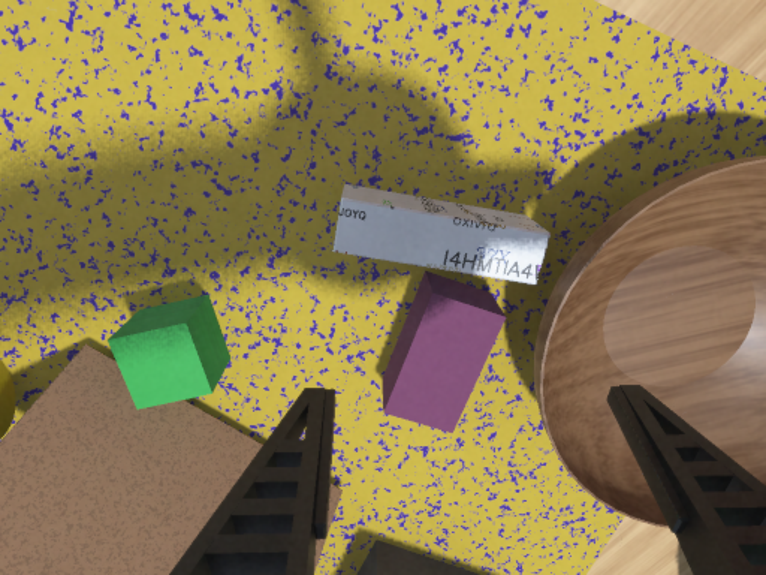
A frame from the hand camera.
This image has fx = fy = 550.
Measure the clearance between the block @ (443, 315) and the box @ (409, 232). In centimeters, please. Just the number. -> 1.2
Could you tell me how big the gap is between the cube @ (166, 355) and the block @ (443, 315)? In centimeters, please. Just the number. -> 7.4
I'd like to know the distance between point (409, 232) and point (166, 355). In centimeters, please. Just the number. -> 11.2
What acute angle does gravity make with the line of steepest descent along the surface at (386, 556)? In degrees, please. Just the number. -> 0
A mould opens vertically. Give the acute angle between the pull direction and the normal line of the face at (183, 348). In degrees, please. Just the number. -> 0
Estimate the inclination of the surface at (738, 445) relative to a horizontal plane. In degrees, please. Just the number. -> 41
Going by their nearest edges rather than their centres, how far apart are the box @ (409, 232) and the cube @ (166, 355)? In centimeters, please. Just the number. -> 6.7
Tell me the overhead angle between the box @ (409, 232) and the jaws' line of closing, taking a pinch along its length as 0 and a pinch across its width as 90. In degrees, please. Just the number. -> 10
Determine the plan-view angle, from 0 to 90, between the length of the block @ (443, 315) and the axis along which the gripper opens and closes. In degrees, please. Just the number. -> 71
